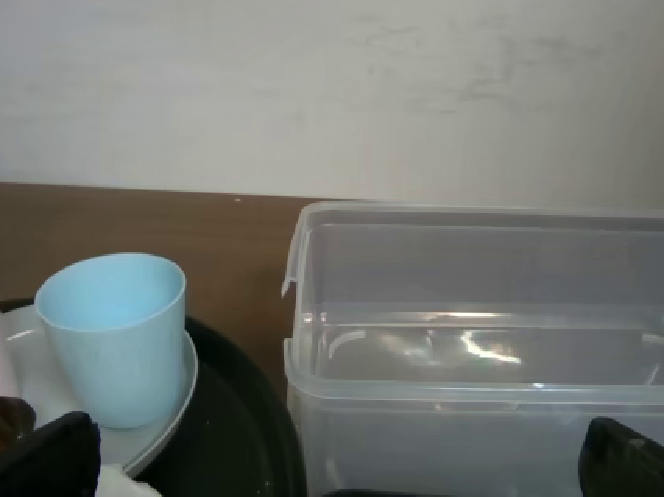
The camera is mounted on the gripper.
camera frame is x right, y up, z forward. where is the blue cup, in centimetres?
-13.4, -2.7, 29.9
